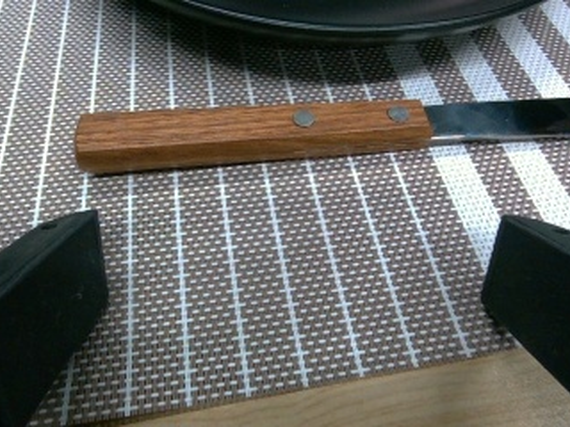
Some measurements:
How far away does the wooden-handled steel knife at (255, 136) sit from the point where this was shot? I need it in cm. 10.4 centimetres
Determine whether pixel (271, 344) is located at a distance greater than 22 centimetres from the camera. No
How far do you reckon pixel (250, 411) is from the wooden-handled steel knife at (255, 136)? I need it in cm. 6.7 centimetres
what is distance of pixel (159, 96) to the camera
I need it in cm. 12.3 centimetres
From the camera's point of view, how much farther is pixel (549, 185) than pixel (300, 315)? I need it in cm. 2.2 centimetres
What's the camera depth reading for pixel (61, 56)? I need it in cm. 12.9 centimetres
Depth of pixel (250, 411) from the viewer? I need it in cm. 8.2 centimetres
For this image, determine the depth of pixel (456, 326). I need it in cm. 9.4 centimetres
